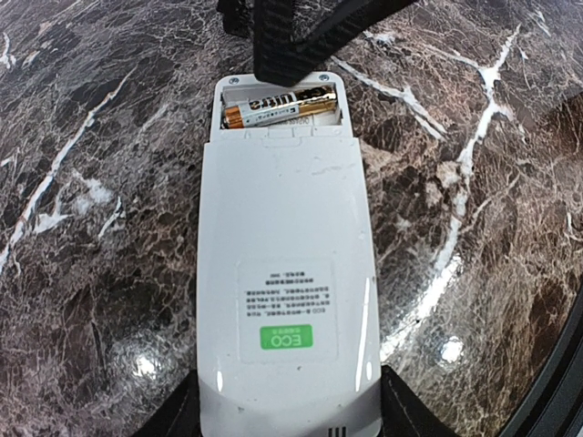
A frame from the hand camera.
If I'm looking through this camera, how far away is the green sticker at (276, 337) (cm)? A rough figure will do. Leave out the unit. 8
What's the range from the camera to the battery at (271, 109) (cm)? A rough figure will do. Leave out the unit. 11
